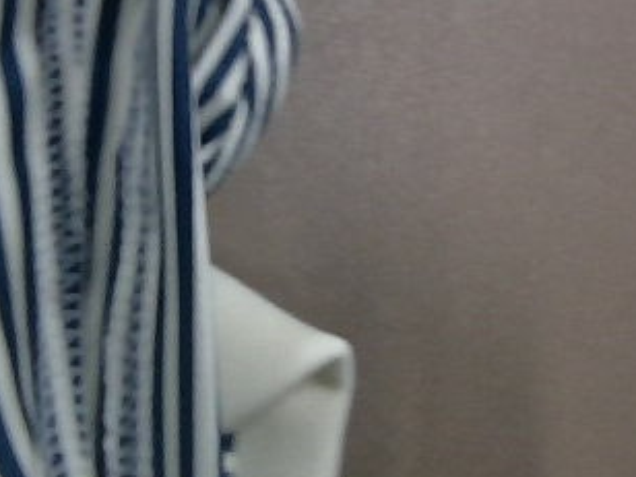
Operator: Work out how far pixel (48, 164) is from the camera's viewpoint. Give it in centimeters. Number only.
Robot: 14.7
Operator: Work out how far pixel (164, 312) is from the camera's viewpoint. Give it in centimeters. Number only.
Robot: 14.4
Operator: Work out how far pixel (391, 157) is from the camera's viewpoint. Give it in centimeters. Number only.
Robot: 18.4
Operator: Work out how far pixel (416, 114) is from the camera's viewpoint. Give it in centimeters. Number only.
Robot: 18.8
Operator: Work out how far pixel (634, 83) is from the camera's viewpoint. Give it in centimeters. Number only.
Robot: 20.7
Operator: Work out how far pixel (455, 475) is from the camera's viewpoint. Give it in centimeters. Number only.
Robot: 17.9
